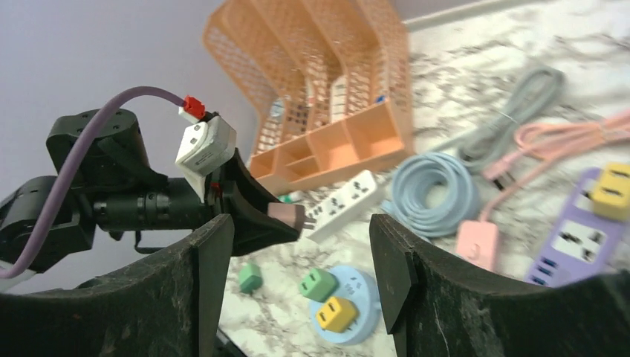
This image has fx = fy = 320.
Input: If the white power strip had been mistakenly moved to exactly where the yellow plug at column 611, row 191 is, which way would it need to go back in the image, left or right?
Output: Left.
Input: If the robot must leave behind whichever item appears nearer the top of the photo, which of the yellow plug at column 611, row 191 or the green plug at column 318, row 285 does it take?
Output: The green plug.
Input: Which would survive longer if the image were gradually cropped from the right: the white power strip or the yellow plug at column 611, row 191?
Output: The white power strip.
